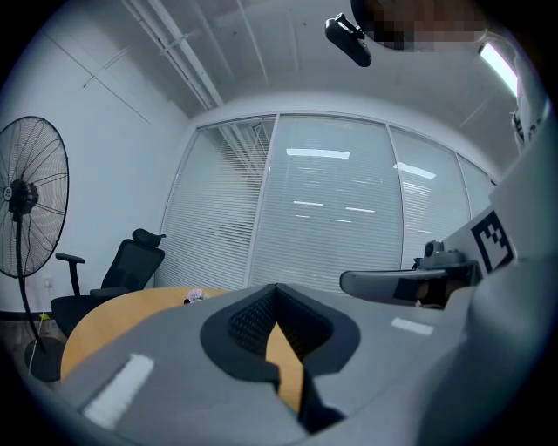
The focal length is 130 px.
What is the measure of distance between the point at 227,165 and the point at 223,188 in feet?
0.798

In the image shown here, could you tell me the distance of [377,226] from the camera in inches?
31.89

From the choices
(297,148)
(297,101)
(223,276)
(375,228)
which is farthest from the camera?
(297,101)

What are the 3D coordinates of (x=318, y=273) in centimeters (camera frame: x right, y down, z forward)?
(29.7, 36.6, 83.3)

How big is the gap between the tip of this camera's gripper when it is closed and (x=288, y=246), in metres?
0.820

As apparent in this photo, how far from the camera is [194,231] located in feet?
3.573

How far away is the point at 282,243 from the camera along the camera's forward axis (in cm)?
92.5

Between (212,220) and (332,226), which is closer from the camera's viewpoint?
(332,226)

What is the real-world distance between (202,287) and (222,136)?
5.135 ft

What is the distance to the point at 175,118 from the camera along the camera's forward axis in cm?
121.4

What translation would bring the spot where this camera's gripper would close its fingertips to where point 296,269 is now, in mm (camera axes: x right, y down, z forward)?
(137, 294, 759)

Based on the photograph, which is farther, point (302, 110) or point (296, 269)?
point (302, 110)

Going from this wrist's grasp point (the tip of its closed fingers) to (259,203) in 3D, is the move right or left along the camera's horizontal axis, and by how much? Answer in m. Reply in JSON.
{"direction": "left", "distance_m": 0.130}

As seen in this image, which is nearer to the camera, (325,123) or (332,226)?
(332,226)

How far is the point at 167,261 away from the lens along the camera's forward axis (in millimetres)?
1090

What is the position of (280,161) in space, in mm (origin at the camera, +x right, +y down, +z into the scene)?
(44, -497, 1061)

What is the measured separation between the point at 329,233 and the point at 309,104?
1.364 meters

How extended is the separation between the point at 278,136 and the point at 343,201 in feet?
2.757

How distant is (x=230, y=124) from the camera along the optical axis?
4.266ft

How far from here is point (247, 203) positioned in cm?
103.9

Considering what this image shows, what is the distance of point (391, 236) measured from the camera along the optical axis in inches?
30.44

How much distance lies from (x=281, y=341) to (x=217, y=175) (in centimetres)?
132.2

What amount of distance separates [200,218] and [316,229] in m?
0.990

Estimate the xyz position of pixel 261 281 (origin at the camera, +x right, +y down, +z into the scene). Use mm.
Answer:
(-96, 454, 898)

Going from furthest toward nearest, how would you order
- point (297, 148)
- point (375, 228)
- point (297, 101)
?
point (297, 101) → point (297, 148) → point (375, 228)

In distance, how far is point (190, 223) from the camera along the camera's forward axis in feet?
3.665

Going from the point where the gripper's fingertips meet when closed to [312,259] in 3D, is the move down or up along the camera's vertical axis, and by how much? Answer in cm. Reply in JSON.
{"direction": "down", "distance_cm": 21.9}
